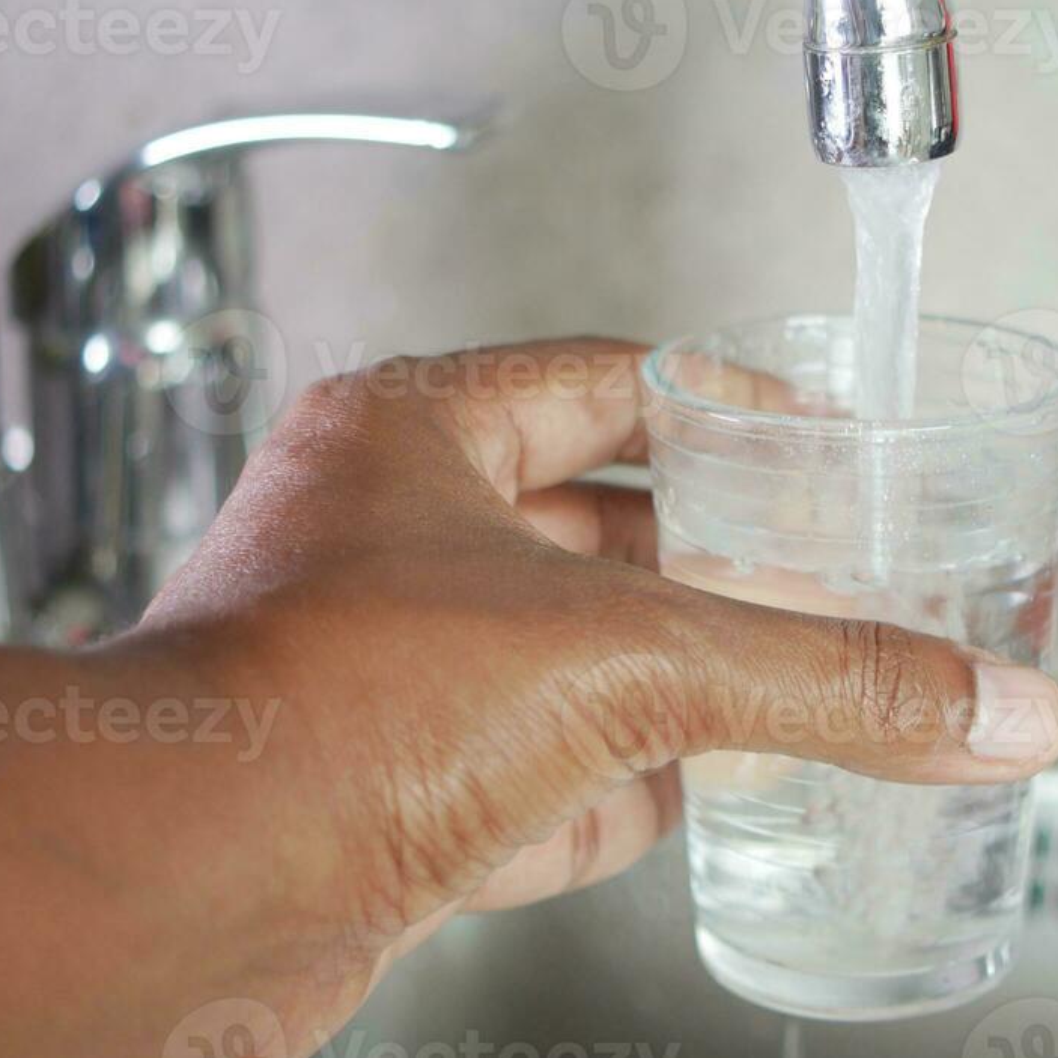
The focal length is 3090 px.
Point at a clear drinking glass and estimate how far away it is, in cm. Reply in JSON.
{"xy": [864, 557], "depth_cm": 48.1}
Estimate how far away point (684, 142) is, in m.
0.660
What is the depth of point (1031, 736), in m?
0.472
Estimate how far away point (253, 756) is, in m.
0.436
